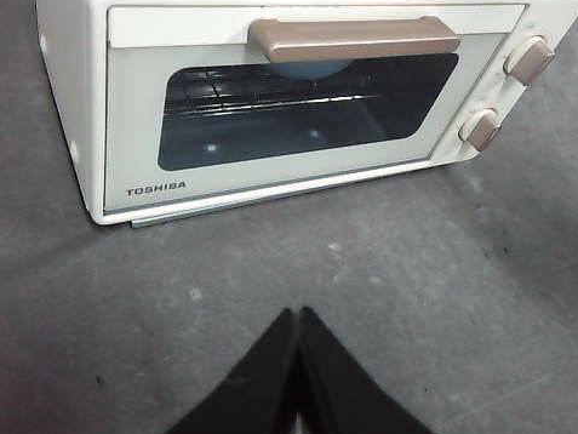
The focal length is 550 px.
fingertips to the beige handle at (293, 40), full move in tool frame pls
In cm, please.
0.4 cm to the left, 4.3 cm up and 19.7 cm forward in the hand's frame.
